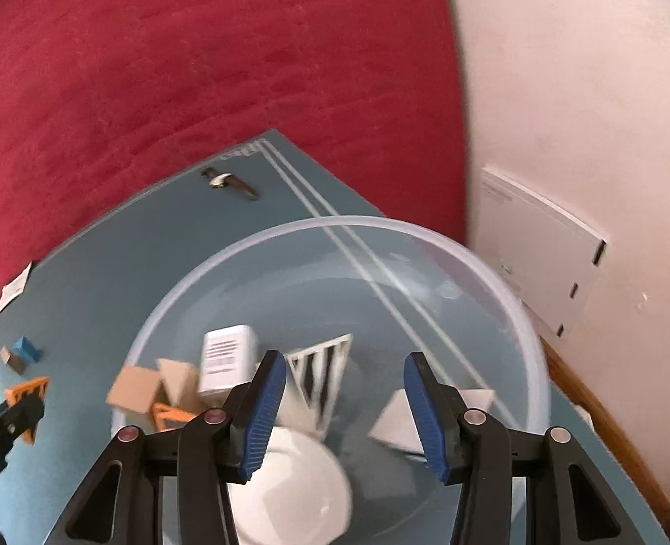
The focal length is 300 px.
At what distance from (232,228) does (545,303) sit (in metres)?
0.777

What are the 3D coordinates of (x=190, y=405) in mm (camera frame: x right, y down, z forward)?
(-75, 68, 134)

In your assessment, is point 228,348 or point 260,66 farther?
point 260,66

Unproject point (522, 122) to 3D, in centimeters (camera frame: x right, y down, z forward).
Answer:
(42.0, -34.3, 53.1)

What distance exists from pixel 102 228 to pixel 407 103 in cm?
67.4

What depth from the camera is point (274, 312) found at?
0.203m

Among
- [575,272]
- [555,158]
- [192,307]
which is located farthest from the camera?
[575,272]

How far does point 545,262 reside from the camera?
0.631 metres

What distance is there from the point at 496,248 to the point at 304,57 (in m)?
0.712

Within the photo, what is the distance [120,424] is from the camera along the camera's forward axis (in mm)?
119

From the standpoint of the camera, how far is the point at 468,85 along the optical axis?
2.048 ft

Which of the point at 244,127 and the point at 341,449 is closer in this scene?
the point at 341,449

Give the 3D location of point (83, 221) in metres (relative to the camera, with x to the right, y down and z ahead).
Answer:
(-0.521, -0.109, 0.463)

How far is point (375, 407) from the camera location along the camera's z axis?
0.142m

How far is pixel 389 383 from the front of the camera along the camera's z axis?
150 mm

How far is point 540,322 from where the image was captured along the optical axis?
0.714 metres

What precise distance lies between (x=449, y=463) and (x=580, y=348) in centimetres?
80.8

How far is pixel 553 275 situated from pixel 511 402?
2.248ft

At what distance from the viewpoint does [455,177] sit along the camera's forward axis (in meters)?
0.773

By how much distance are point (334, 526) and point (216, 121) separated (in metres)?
0.597

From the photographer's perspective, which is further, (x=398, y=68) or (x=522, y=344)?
(x=398, y=68)

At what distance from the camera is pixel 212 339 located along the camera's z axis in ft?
0.543

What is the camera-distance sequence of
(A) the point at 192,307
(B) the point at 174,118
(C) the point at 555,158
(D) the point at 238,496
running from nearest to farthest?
(D) the point at 238,496 → (A) the point at 192,307 → (B) the point at 174,118 → (C) the point at 555,158
